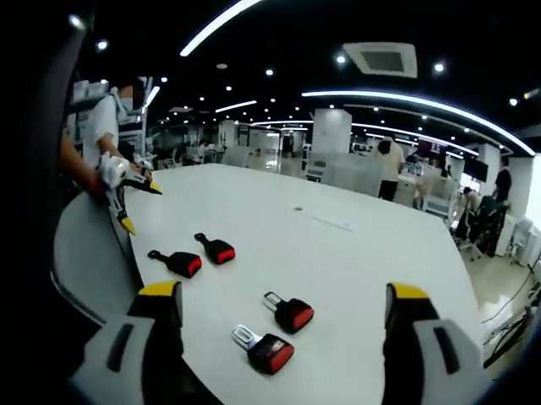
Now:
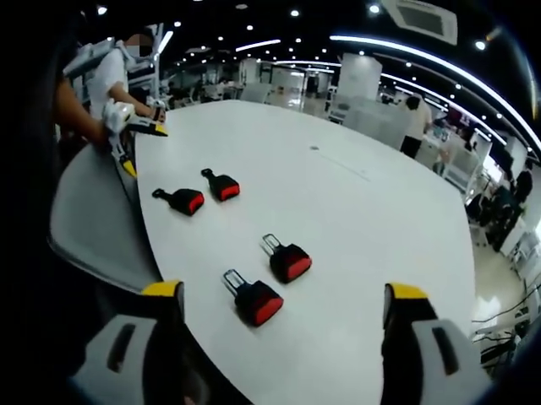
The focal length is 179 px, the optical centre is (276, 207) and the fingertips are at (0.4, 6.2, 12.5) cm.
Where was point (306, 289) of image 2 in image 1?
[313, 337]
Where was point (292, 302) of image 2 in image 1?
[301, 350]
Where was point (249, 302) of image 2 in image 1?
[262, 353]
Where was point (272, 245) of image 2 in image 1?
[274, 302]
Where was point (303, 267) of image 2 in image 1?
[307, 317]
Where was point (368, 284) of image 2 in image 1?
[368, 325]
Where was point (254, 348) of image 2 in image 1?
[273, 394]
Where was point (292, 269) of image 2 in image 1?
[297, 320]
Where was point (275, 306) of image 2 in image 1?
[288, 354]
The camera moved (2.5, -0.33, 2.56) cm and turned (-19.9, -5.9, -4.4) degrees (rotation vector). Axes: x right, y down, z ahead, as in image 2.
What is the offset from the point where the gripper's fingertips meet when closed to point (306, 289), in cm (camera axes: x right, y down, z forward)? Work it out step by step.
Same point in image 1: (313, 337)
Lens distortion: too large to triangulate
Depth ~ 23.9 cm
Right of the camera ~ 4.4 cm
Down from the camera ~ 12.1 cm
From the fingertips = (right, down, depth) - fingertips = (4.4, 12.1, 23.9) - (0.4, 6.2, 12.5) = (4.0, 5.9, 11.4) cm
Between the fingers? no
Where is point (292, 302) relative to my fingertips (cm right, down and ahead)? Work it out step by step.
Same point in image 1: (301, 350)
Lens distortion: too large to triangulate
Depth ~ 22.3 cm
Right of the camera ~ 2.2 cm
Down from the camera ~ 13.3 cm
From the fingertips = (right, down, depth) - fingertips = (2.2, 13.3, 22.3) - (0.4, 6.2, 12.5) = (1.8, 7.1, 9.8) cm
Between the fingers? no
